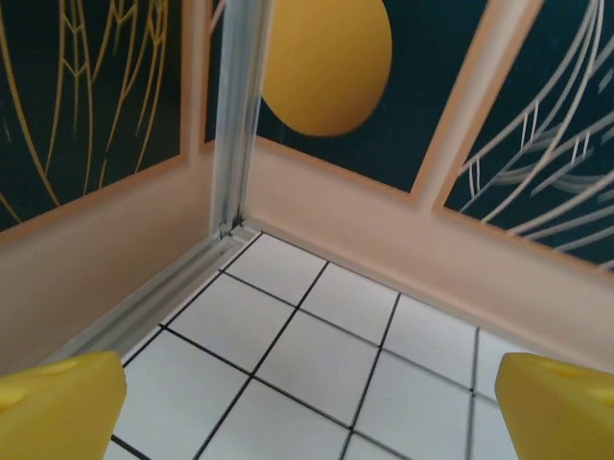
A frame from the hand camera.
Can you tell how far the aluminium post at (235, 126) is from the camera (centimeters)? 47.2
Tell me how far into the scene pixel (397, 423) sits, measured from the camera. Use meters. 0.336
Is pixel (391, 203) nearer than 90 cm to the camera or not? Yes.
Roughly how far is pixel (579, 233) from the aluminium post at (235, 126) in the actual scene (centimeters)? 40.7
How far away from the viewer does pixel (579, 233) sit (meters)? 0.397
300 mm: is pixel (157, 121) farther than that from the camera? Yes.
